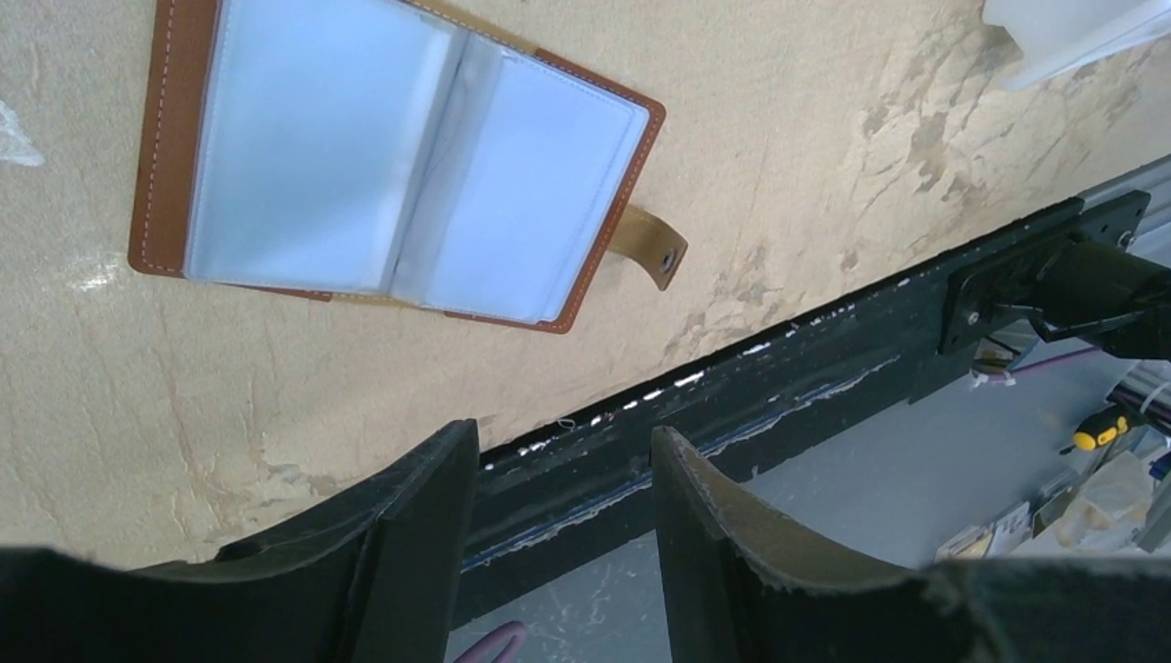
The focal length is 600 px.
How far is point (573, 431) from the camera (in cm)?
30.5
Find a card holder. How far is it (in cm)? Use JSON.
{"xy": [416, 180], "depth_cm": 19.7}
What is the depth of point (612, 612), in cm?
41.5
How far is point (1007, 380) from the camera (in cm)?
49.9
